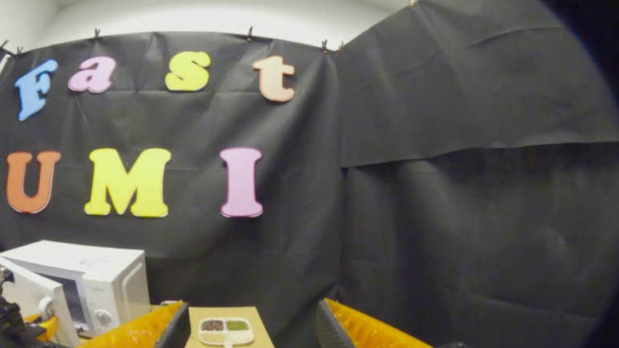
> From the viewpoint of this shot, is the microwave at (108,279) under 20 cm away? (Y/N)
N
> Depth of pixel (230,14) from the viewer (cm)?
110.8 cm
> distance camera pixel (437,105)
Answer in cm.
73.2 cm
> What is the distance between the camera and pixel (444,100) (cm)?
70.8 cm
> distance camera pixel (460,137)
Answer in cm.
65.9 cm
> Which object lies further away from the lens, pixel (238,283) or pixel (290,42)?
Pixel (290,42)
